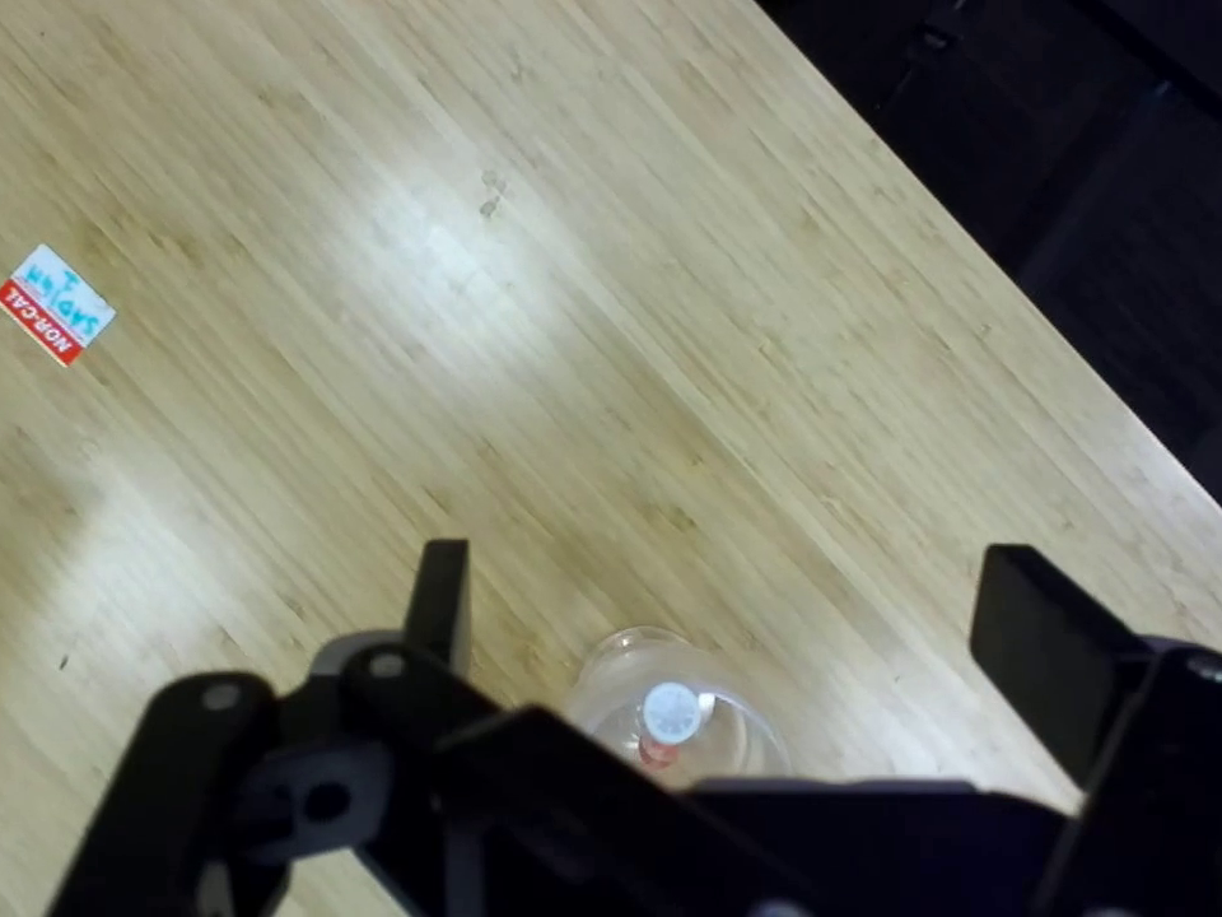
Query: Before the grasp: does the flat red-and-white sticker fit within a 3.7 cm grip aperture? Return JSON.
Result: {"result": false}
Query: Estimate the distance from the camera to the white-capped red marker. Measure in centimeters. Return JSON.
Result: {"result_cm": 29.5}
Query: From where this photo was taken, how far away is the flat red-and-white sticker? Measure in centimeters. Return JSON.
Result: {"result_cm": 45.7}
